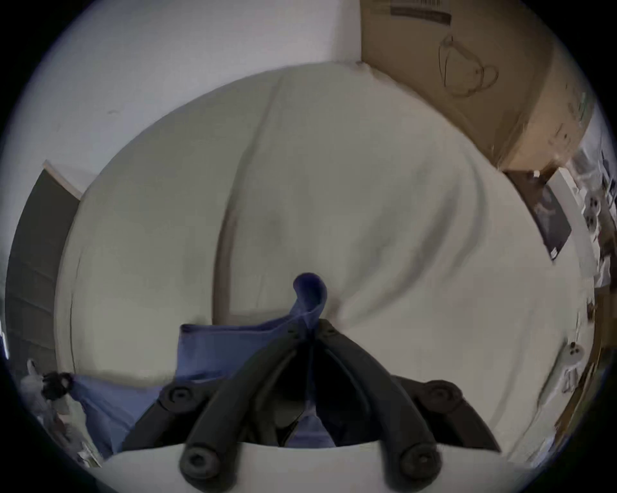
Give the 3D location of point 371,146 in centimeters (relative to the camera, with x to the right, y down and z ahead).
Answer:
(7.1, -11.4, 17.9)

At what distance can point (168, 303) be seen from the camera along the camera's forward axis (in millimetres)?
133

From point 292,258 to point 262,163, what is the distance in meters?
0.117

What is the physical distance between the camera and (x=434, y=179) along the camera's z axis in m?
0.156

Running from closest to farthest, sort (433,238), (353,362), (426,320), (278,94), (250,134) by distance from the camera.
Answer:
(353,362) → (426,320) → (433,238) → (250,134) → (278,94)

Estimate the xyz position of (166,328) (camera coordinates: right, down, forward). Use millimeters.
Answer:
(-127, 73, 120)

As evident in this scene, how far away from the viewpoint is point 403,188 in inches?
6.04

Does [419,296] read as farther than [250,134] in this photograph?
No

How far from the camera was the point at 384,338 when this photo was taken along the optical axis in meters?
0.110

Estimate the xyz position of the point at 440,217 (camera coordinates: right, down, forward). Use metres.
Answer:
(0.122, -0.027, 0.139)

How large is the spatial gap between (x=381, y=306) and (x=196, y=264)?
158 millimetres

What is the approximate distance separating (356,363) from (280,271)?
88 mm

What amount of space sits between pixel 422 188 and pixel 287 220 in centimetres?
13.6

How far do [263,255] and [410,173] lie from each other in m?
0.165

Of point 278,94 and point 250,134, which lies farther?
point 278,94

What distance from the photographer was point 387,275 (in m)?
0.126

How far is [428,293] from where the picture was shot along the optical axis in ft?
0.384

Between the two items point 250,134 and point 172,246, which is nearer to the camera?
point 172,246

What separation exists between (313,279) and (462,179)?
20.6 centimetres

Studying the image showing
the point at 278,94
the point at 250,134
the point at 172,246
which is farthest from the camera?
the point at 278,94

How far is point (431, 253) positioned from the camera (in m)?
0.128

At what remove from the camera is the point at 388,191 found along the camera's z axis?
15.3cm

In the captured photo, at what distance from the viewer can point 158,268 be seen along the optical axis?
0.488 ft
